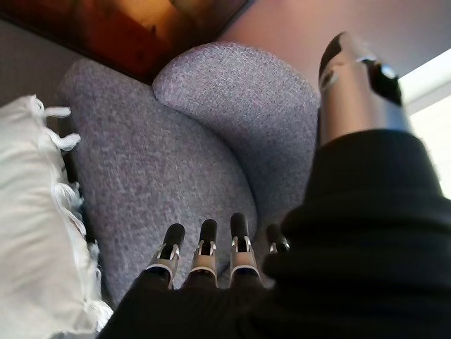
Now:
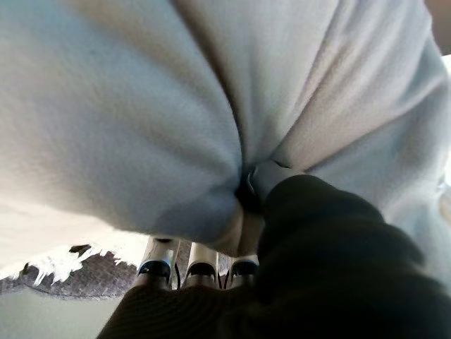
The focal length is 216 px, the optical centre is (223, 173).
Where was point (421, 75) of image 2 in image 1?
out of view
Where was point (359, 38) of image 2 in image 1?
out of view
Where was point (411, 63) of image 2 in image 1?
out of view
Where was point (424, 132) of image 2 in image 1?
out of view
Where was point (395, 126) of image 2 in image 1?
out of view
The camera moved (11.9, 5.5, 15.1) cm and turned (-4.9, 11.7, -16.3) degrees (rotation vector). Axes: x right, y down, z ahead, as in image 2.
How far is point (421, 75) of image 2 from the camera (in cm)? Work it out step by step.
In image 1: out of view, so can't triangulate
Estimated depth ≈ 9.0 cm
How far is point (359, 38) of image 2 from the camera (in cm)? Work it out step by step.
In image 1: out of view, so can't triangulate
Estimated depth ≈ 7.9 cm
